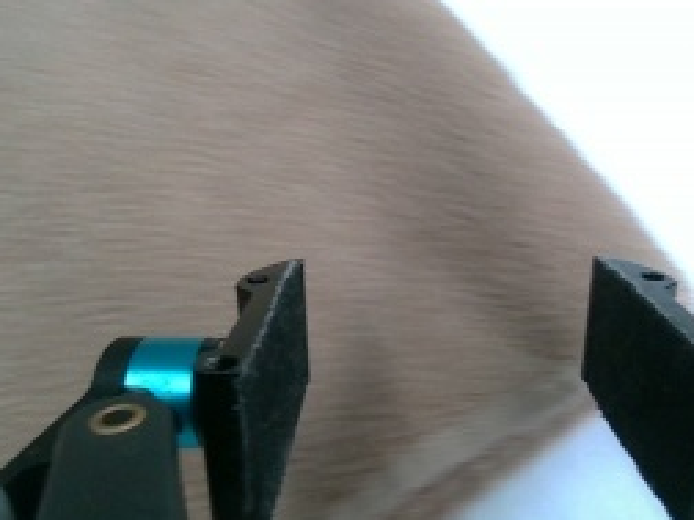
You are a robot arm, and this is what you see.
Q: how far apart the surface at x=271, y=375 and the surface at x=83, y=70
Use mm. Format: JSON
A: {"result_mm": 145}
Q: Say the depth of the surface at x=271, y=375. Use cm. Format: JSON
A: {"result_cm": 8.1}
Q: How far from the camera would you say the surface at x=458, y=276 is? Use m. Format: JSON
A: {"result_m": 0.140}
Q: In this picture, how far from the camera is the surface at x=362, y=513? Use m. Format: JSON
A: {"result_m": 0.106}
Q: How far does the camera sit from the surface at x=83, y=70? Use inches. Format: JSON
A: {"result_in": 7.4}
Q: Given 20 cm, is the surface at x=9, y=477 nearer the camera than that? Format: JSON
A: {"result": true}
